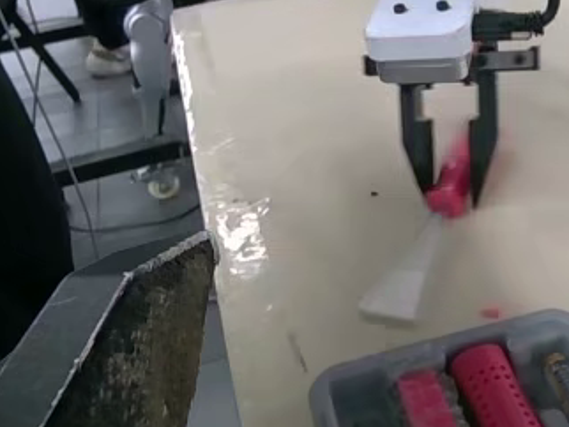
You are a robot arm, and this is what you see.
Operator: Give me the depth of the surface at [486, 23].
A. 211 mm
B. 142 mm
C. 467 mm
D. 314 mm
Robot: D
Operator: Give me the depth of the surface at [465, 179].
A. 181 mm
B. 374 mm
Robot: B
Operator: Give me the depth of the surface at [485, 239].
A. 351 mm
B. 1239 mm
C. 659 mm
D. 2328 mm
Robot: A
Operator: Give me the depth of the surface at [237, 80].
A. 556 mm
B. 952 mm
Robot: A
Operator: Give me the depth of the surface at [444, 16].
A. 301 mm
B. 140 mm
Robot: A
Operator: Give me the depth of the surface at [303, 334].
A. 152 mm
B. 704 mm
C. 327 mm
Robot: C
